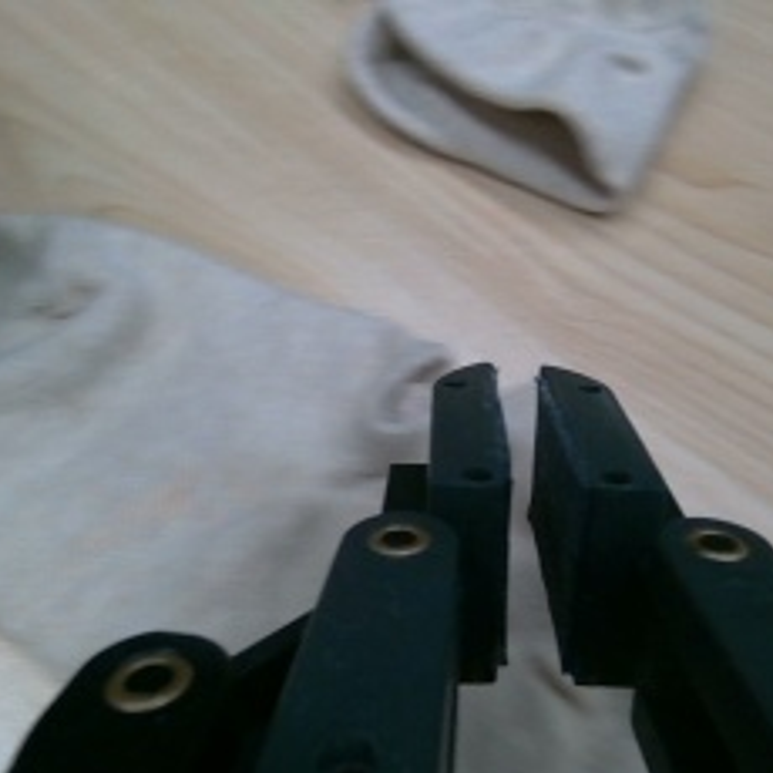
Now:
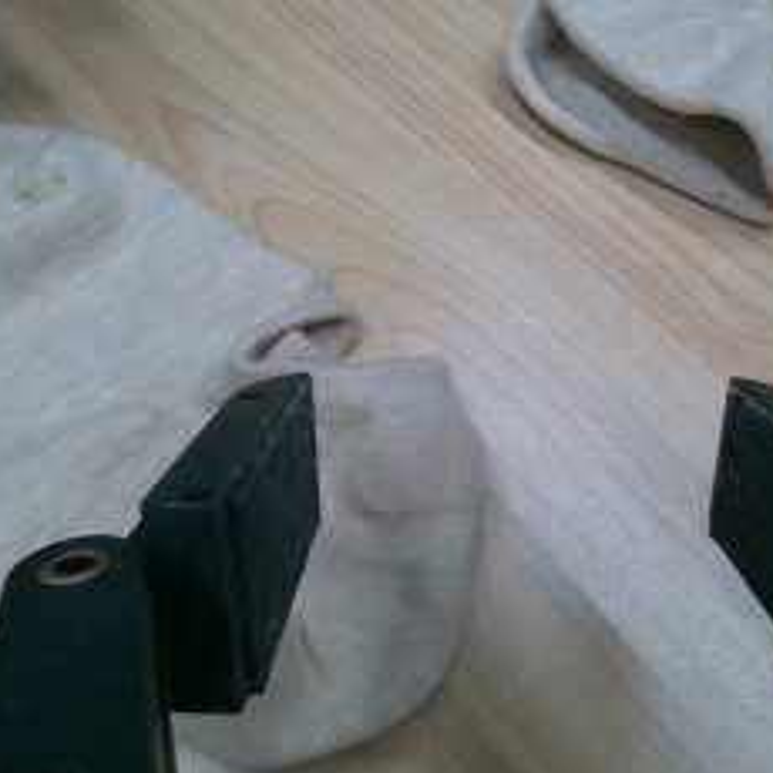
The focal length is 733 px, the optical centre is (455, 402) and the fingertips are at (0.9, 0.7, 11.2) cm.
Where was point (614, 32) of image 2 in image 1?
[448, 35]
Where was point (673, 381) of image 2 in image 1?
[513, 364]
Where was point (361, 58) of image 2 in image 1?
[205, 67]
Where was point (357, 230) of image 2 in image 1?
[200, 233]
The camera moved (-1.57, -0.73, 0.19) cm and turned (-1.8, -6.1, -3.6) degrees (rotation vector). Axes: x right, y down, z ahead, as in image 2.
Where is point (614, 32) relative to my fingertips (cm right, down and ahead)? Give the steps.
Match in image 1: (448, 35)
Lens distortion: small
With the camera's turn undone = (448, 35) rotated by (1.8, 6.1, 3.6) degrees = (551, 6)
Shift in x = 551 - 614 = -63 px
Pixels from centre = 551 - 455 = 96 px
Depth = (focal length * move right - pixels from centre * move ahead) / shift = (733 * (-1.57) - 96 * 0.19) / (-63) = (-1150.81 - 18.24) / (-63) = -1169.05 / (-63) = 18.6 cm
Right of the camera = (x - centre x) * depth / focal length = (614 - 455) * 18.6 / 733 = 4.0 cm
Down from the camera = (y - centre y) * depth / focal length = (32 - 402) * 18.6 / 733 = -9.4 cm
Offset = (right, down, depth) - fingertips = (4.0, -9.4, 18.6) - (0.9, 0.7, 11.2) = (3.1, -10.1, 7.4) cm
Between the fingers? no
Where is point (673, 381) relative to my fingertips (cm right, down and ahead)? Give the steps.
Match in image 1: (513, 364)
Lens distortion: small
With the camera's turn undone = (513, 364) rotated by (1.8, 6.1, 3.6) degrees = (596, 346)
Shift in x = 596 - 673 = -77 px
Pixels from centre = 596 - 455 = 141 px
Depth = (focal length * move right - pixels from centre * move ahead) / shift = (733 * (-1.57) - 141 * 0.19) / (-77) = (-1150.81 - 26.79) / (-77) = -1177.6 / (-77) = 15.3 cm
Right of the camera = (x - centre x) * depth / focal length = (673 - 455) * 15.3 / 733 = 4.6 cm
Down from the camera = (y - centre y) * depth / focal length = (381 - 402) * 15.3 / 733 = -0.4 cm
Offset = (right, down, depth) - fingertips = (4.6, -0.4, 15.3) - (0.9, 0.7, 11.2) = (3.7, -1.1, 4.1) cm
Between the fingers? no
